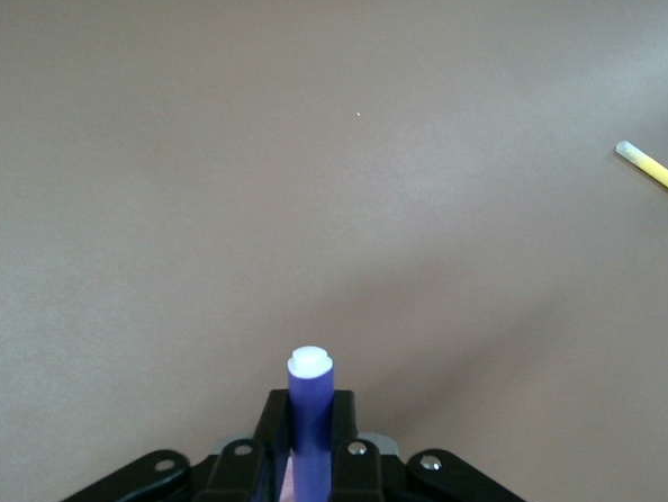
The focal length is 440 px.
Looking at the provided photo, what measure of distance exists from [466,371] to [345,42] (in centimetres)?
31.3

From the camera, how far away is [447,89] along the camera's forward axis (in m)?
0.442

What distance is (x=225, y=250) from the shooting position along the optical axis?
30.6 centimetres

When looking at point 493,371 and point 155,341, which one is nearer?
point 155,341

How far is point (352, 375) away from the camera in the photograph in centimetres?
31.5

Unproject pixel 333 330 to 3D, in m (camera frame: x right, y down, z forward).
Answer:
(0.000, 0.058, 0.319)

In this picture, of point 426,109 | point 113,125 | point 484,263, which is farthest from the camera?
point 426,109

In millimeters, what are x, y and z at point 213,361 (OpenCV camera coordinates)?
(-78, 72, 282)

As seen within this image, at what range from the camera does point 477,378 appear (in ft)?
1.164

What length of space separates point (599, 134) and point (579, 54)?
11.8cm

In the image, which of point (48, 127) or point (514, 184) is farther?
point (514, 184)

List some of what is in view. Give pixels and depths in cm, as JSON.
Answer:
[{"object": "dark purple pen", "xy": [309, 411], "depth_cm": 14.7}]

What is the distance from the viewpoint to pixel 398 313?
1.129 feet

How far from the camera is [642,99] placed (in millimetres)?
587

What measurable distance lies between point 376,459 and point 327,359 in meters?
0.042

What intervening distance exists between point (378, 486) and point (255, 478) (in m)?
0.030

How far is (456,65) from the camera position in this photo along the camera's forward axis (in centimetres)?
45.7

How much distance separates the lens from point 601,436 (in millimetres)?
387
